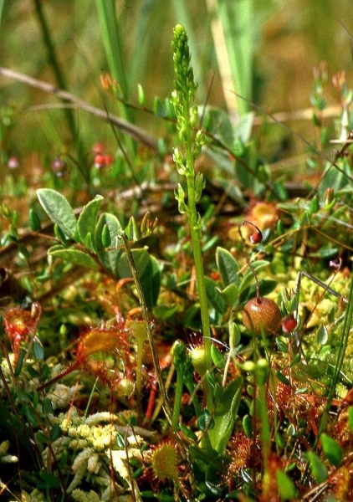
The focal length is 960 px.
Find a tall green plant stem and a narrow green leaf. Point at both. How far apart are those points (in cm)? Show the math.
Tall green plant stem: at (188, 171), depth ≈ 23.1 cm
Narrow green leaf: at (226, 415), depth ≈ 24.8 cm
Difference in the image plane ≈ 6.2 cm
Depth difference = 24.8 - 23.1 = 1.7 cm
Distance = sqrt(difference in the image plane^2 + depth difference^2) = sqrt(6.2^2 + 1.7^2) = 6.4 cm
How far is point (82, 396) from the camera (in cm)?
27.8
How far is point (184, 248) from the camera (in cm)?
32.7
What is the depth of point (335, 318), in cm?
28.4
